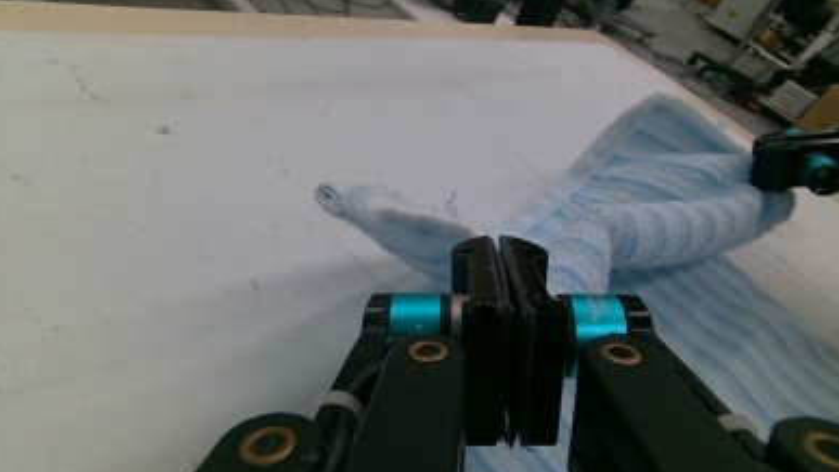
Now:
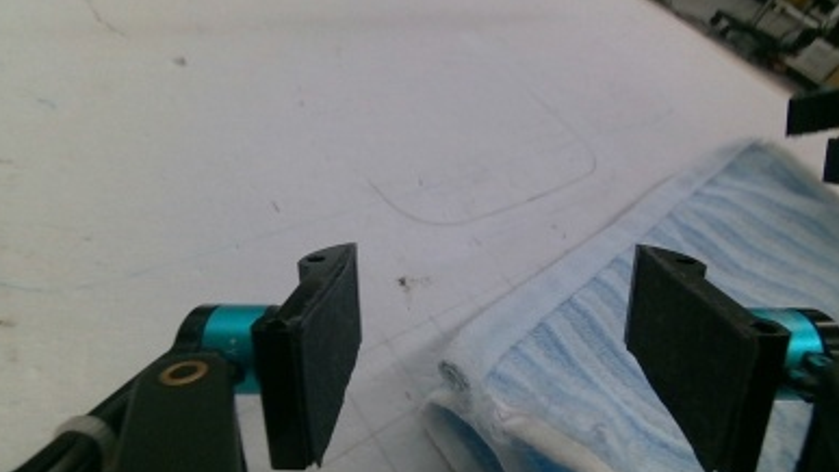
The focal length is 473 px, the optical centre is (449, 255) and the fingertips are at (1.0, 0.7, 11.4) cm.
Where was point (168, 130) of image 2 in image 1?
[147, 205]
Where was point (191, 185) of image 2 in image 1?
[169, 264]
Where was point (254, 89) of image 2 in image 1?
[237, 158]
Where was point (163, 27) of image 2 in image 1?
[148, 95]
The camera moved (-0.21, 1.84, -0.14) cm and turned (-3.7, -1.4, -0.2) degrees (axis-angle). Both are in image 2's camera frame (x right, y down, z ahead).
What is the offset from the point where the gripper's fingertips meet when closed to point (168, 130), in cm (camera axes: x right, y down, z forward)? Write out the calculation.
Match in image 1: (147, 205)
Lens distortion: small
Without the rotation = (147, 205) rotated by (3.7, 1.4, 0.2) degrees = (161, 174)
Parallax in y = 174 - 130 = 44 px
Pixels from centre = 174 - 255 = -81 px
Depth = (focal length · move down - pixels from centre · move ahead) / parallax = (473 · 1.84 - (-81) · (-0.14)) / 44 = (870.32 - 11.34) / 44 = 858.98 / 44 = 19.5 cm
Right of the camera = (x - centre x) · depth / focal length = (168 - 449) · 19.5 / 473 = -11.6 cm
Down from the camera = (y - centre y) · depth / focal length = (130 - 255) · 19.5 / 473 = -5.2 cm
From the fingertips = (right, down, depth) - fingertips = (-11.6, -5.2, 19.5) - (1.0, 0.7, 11.4) = (-12.6, -5.9, 8.1) cm
Would the fingertips close on that exact spot? no
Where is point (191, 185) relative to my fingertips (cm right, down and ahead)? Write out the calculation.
Match in image 1: (169, 264)
Lens distortion: small
Without the rotation = (169, 264) rotated by (3.7, 1.4, 0.2) degrees = (184, 233)
Parallax in y = 233 - 185 = 48 px
Pixels from centre = 233 - 255 = -22 px
Depth = (focal length · move down - pixels from centre · move ahead) / parallax = (473 · 1.84 - (-22) · (-0.14)) / 48 = (870.32 - 3.08) / 48 = 867.24 / 48 = 18.1 cm
Right of the camera = (x - centre x) · depth / focal length = (191 - 449) · 18.1 / 473 = -9.9 cm
Down from the camera = (y - centre y) · depth / focal length = (185 - 255) · 18.1 / 473 = -2.7 cm
From the fingertips = (right, down, depth) - fingertips = (-9.9, -2.7, 18.1) - (1.0, 0.7, 11.4) = (-10.9, -3.4, 6.7) cm
Would the fingertips close on that exact spot? no
